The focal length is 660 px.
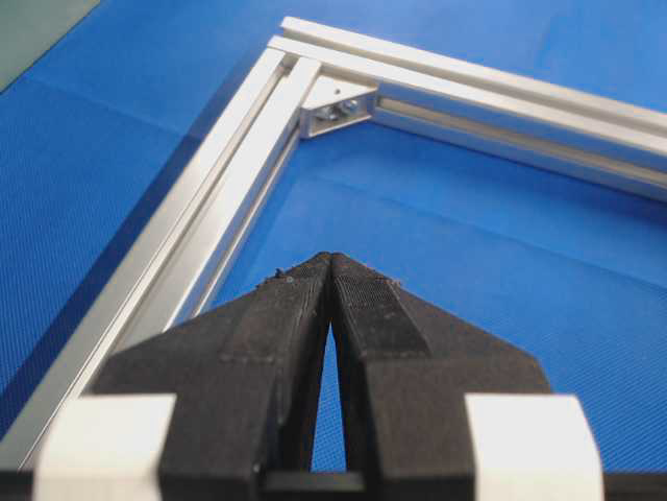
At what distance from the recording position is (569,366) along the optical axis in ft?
0.84

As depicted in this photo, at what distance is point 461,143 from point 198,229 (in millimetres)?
144

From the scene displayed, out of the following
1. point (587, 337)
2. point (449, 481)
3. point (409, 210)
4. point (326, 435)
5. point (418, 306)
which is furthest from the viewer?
point (409, 210)

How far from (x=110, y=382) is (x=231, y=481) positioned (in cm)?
2.1

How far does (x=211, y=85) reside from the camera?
1.133ft

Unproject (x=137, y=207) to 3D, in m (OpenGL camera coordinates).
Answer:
(-0.081, 0.017, -0.291)

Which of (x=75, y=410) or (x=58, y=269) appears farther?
(x=58, y=269)

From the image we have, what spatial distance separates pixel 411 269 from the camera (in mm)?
280

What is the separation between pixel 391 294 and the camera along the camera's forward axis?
0.363 ft

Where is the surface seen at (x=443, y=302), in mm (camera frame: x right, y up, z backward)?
(50, -23, -271)

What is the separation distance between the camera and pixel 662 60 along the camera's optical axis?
389 millimetres

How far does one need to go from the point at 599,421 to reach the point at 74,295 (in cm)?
20.6

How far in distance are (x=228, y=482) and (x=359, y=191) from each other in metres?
0.25

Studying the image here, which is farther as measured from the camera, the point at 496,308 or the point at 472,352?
the point at 496,308

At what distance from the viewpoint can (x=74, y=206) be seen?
28.9cm

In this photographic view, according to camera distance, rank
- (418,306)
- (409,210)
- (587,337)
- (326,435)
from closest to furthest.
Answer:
(418,306), (326,435), (587,337), (409,210)

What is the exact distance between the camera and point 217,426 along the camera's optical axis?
6.7 centimetres

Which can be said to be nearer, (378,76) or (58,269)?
(58,269)

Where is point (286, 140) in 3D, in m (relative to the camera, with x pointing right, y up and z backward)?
(-0.017, 0.050, -0.312)

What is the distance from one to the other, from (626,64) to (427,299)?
0.22 m

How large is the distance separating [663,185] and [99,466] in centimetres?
31.1

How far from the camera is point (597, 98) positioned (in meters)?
0.32

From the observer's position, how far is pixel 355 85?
1.058ft
